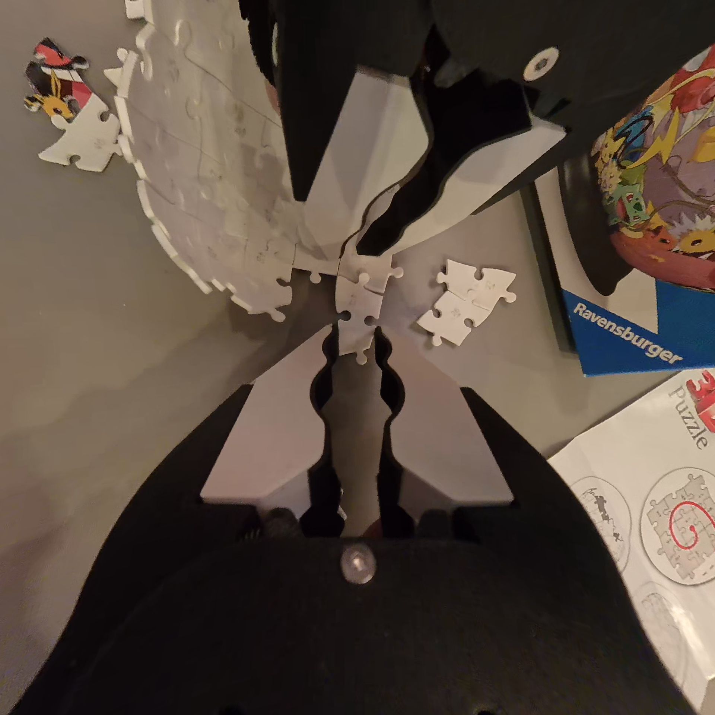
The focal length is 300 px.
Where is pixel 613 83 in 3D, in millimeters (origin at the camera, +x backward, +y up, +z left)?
(-67, 61, -57)

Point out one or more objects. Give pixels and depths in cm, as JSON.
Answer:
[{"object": "instruction sheet", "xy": [657, 522], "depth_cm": 16.7}, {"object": "grey table", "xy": [116, 387], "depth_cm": 14.1}, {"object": "puzzle box", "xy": [638, 336], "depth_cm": 13.3}]

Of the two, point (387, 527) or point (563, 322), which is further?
point (563, 322)

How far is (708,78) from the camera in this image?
10.4 centimetres

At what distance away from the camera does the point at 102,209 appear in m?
0.15

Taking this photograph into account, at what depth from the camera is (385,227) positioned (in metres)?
0.13

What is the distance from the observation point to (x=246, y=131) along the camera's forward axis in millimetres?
121

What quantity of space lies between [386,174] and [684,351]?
0.14 metres

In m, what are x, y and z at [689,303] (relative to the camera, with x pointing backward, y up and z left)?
(-0.117, 0.021, -0.129)

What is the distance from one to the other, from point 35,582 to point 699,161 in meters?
0.32

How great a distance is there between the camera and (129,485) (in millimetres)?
139

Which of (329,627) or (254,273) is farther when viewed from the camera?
(254,273)

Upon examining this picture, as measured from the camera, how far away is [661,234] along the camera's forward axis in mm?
121

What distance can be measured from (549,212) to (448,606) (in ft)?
0.60

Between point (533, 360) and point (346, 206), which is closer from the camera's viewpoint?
point (346, 206)

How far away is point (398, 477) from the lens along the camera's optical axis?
71 millimetres

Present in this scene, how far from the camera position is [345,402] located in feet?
0.51
